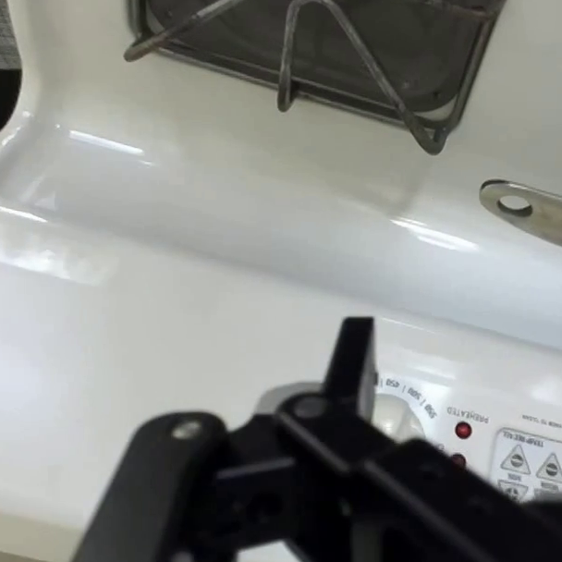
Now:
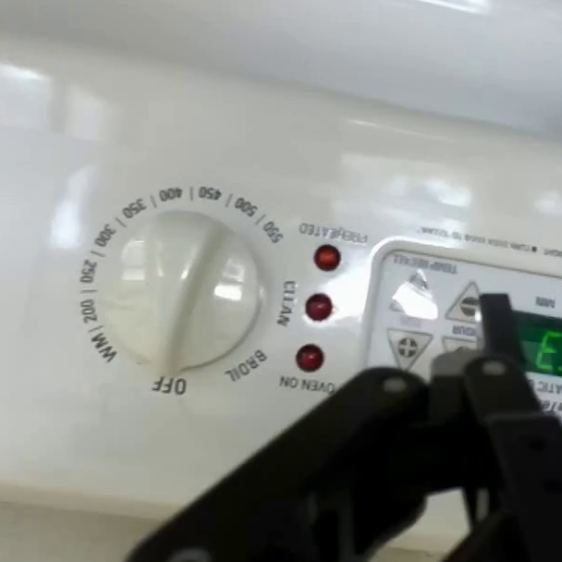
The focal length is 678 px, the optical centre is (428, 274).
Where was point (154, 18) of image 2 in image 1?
[329, 262]
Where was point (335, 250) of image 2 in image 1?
[468, 425]
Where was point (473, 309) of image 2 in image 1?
[554, 471]
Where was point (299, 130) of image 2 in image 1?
[447, 347]
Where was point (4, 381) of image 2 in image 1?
hidden
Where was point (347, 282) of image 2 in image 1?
[474, 447]
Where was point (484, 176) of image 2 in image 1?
[560, 384]
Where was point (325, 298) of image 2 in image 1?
[462, 456]
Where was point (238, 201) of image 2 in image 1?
[410, 390]
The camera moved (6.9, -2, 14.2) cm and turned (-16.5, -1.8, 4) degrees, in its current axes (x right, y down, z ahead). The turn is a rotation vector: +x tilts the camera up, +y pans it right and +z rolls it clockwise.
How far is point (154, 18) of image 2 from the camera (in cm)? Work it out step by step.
In image 1: (329, 262)
Lens distortion: small
Without the rotation = (329, 262) rotated by (16.5, 1.8, -4) degrees = (339, 67)
Shift in x = 339 - 154 = 185 px
Pixels from centre = 339 - 428 = -89 px
Depth = (focal length × move right - pixels from centre × move ahead) / shift = (678 × 6.9 - (-89) × 14.2) / 185 = (4678.2 - (-1263.8)) / 185 = 5942 / 185 = 32.1 cm
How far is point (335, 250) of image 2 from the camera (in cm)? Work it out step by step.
In image 1: (468, 425)
Lens distortion: small
Without the rotation = (468, 425) rotated by (16.5, 1.8, -4) degrees = (492, 224)
Shift in x = 492 - 335 = 157 px
Pixels from centre = 492 - 428 = 64 px
Depth = (focal length × move right - pixels from centre × move ahead) / shift = (678 × 6.9 - 64 × 14.2) / 157 = (4678.2 - 908.8) / 157 = 3769.4 / 157 = 24.0 cm
